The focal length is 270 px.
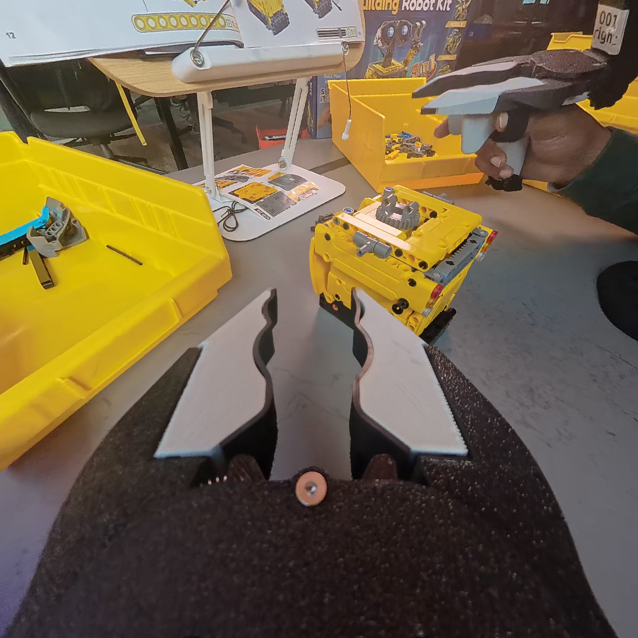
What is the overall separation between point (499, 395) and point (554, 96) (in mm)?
266

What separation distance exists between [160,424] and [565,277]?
0.398m

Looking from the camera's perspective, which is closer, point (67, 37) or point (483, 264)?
point (67, 37)

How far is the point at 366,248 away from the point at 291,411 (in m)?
0.126

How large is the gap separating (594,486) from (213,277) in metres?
0.305

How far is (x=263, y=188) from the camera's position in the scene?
40.7cm

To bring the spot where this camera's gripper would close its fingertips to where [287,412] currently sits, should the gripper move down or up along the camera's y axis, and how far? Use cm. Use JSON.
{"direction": "down", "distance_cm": 8.3}

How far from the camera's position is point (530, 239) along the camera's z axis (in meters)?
0.351

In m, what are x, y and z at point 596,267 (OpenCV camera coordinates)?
(0.324, -0.060, 0.312)

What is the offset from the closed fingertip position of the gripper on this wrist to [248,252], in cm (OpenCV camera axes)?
(-8.5, -6.7, 17.2)

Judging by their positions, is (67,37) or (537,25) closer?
(67,37)

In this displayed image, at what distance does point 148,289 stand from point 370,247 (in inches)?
9.24

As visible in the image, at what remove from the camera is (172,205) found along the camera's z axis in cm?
22.9

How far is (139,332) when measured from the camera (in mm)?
186

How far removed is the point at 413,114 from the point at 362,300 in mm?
675

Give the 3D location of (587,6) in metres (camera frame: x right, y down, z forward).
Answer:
(2.932, -3.412, 2.925)

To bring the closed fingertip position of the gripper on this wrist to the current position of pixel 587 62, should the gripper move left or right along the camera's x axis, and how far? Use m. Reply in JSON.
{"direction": "right", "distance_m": 0.242}

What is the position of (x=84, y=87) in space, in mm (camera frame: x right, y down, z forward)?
(-1349, -1334, 1541)

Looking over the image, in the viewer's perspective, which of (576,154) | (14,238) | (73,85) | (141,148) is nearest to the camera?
(576,154)

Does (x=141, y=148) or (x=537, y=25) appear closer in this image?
(x=141, y=148)

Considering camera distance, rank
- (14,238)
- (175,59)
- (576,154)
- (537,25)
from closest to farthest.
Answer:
(175,59) < (576,154) < (14,238) < (537,25)

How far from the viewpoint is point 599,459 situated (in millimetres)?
177

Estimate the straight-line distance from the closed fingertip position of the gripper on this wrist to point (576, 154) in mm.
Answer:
324

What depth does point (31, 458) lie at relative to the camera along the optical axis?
173 mm

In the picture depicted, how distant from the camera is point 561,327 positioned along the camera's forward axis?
9.91 inches

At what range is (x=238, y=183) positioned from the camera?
16.62 inches

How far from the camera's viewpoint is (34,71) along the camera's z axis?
4.844ft
